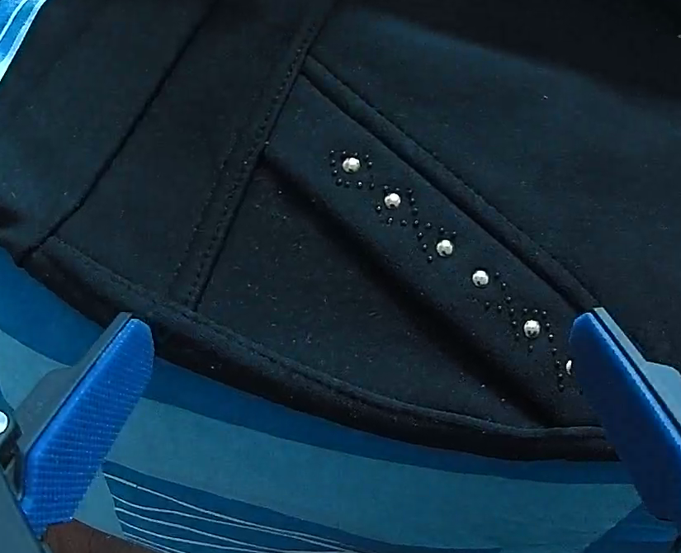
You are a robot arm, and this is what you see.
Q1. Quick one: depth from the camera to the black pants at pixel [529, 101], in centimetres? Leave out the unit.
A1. 14.3

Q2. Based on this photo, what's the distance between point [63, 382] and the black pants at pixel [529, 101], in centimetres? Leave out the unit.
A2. 14.6

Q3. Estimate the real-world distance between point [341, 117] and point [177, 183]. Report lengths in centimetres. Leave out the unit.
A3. 4.9

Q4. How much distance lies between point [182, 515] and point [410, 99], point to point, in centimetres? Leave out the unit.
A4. 16.7

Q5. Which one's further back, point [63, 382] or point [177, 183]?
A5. point [177, 183]

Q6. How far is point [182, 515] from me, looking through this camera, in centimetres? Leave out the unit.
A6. 17.1

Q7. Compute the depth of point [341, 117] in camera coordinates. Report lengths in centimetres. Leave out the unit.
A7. 13.7

